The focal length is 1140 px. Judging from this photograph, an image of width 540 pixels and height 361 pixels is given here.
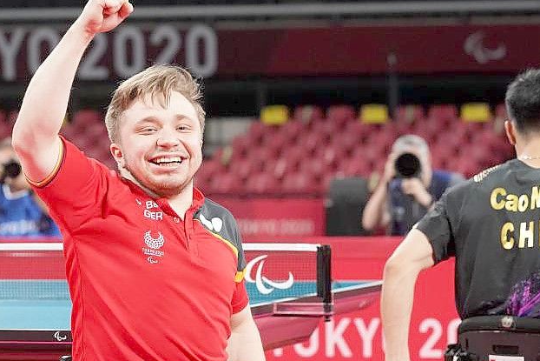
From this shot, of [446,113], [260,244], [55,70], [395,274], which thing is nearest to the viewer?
[55,70]

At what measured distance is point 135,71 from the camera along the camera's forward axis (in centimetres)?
1296

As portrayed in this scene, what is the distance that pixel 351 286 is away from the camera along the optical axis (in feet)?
15.3

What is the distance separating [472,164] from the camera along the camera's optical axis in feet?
37.6

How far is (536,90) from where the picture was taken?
318 cm

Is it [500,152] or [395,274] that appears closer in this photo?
[395,274]

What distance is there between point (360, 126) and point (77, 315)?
10511 millimetres

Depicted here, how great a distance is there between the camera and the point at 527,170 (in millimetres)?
3125

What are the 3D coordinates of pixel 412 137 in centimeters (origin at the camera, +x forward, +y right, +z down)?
(663, 83, -25)

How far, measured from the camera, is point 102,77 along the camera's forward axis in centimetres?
1306

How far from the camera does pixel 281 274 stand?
511cm

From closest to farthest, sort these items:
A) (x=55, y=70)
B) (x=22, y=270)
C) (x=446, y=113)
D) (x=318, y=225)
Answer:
(x=55, y=70) < (x=22, y=270) < (x=318, y=225) < (x=446, y=113)

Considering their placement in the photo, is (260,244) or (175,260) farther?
(260,244)

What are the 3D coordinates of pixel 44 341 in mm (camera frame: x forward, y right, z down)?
(3126, -621, 443)

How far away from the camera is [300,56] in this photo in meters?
13.5

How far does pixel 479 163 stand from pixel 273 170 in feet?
7.13

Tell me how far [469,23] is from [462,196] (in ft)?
33.8

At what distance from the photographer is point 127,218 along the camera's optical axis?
246 centimetres

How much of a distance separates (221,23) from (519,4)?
346cm

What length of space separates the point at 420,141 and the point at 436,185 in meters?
0.30

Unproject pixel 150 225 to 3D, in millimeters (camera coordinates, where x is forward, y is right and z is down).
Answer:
(2484, -261, 99)

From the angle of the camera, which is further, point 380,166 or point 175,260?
point 380,166

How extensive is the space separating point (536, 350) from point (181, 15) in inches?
419
